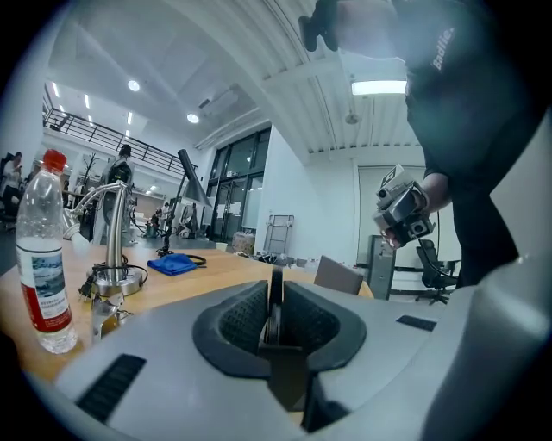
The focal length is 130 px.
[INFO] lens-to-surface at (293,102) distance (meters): 1.52
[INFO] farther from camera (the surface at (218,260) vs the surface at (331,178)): surface at (331,178)
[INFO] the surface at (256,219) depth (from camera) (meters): 3.64
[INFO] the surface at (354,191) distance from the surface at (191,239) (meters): 4.85
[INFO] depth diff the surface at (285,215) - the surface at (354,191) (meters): 0.56
